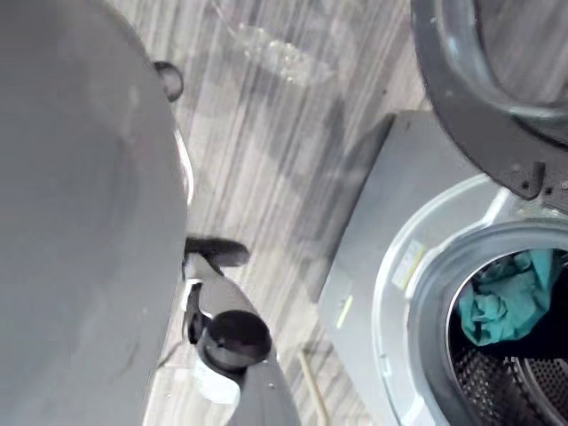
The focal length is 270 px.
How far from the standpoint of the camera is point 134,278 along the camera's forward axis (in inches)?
3.22

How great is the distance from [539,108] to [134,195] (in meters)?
0.120

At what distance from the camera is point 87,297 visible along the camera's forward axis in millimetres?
66

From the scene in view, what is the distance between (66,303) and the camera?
2.42 inches

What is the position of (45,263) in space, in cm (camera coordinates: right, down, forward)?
(-5.2, 0.9, 5.7)

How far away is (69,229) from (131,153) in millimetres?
27

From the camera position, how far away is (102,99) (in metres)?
0.069

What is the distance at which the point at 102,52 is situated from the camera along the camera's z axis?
75mm

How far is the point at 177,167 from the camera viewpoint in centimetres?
10.7

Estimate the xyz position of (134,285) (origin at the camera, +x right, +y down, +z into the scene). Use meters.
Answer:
(-0.048, 0.020, 0.082)

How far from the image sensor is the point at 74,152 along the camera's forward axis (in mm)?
61

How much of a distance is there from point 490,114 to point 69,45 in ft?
0.382

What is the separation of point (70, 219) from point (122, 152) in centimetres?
2.3

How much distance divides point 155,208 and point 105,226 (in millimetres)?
20

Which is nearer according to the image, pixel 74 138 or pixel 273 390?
pixel 74 138

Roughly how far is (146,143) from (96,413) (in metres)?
0.079

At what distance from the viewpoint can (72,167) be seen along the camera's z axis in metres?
0.061

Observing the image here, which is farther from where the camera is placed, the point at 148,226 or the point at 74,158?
the point at 148,226

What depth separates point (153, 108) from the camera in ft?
0.310

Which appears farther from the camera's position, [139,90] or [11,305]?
[139,90]

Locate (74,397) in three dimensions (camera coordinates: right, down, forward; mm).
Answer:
(-53, 44, 66)
